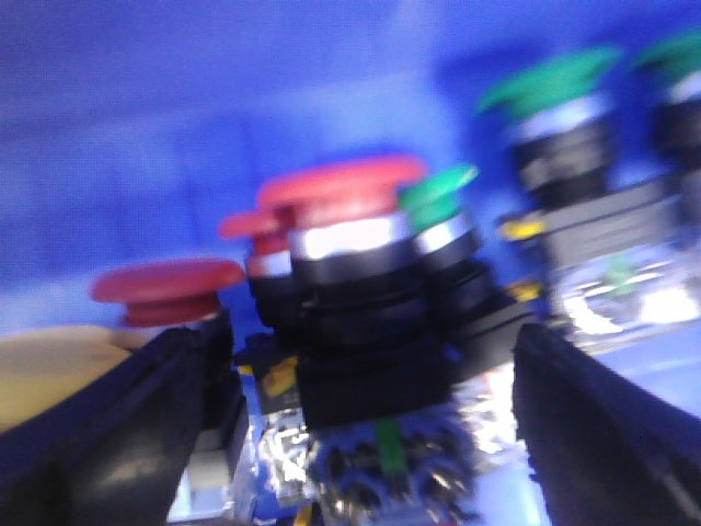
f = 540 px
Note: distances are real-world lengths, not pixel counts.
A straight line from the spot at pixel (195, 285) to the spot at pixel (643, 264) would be 0.113 m long.
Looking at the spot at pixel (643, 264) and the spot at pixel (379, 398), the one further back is the spot at pixel (643, 264).
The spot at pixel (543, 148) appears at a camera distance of 0.142 m.
